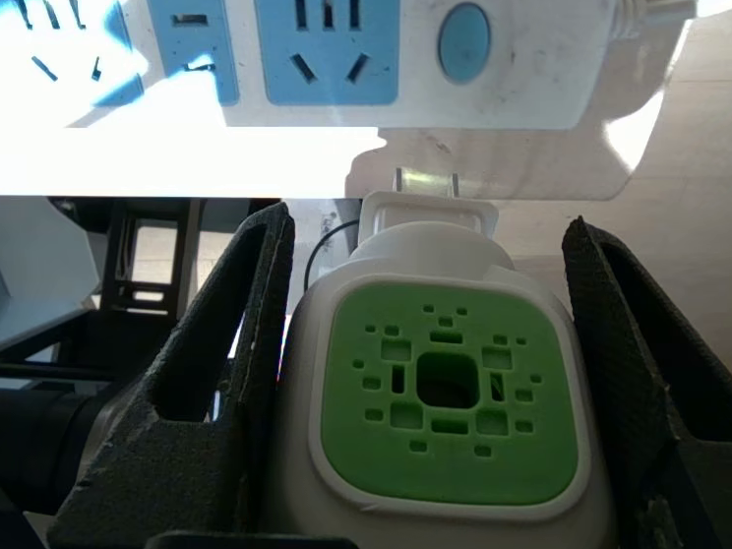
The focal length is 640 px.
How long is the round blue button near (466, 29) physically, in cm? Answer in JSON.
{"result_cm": 2.0}
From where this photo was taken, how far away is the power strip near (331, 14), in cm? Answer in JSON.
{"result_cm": 15.4}
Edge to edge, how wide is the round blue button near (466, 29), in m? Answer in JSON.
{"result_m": 0.013}
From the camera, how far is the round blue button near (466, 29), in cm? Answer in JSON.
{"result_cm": 15.8}
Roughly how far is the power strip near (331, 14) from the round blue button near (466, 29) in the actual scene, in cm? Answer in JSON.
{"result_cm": 3.4}
